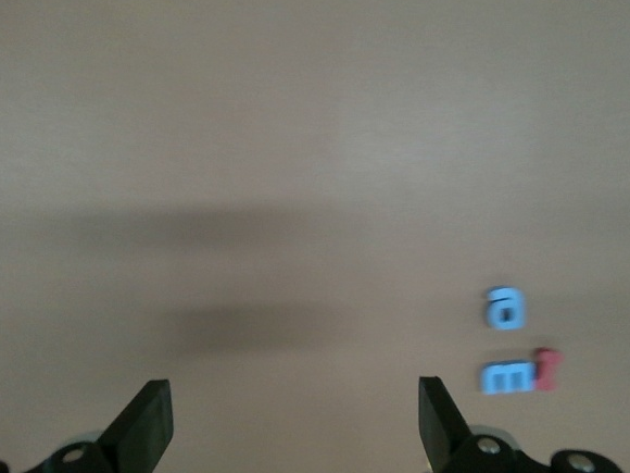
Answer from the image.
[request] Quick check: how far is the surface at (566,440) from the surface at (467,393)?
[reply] It's about 91 millimetres.
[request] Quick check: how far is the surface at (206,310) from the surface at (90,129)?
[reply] It's about 157 millimetres.
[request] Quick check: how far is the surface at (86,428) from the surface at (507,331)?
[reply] It's about 337 millimetres.
